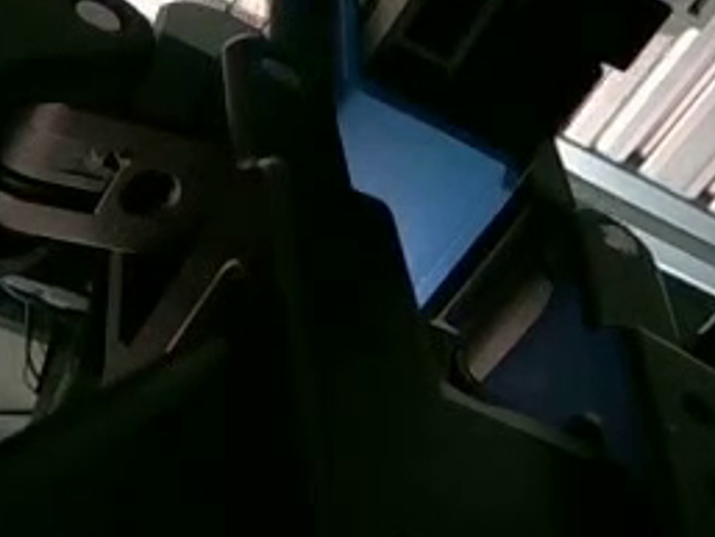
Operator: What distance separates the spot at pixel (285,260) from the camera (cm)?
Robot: 8.8
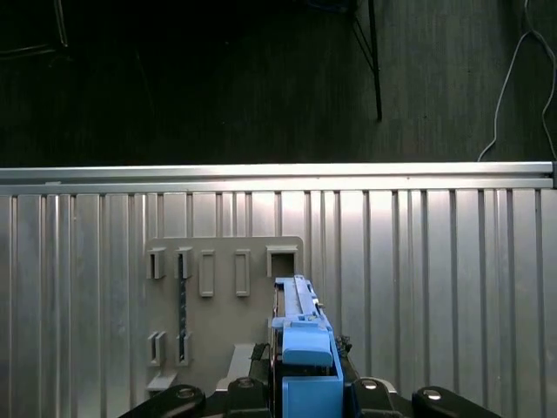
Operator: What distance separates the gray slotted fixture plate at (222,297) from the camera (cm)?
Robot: 44.9
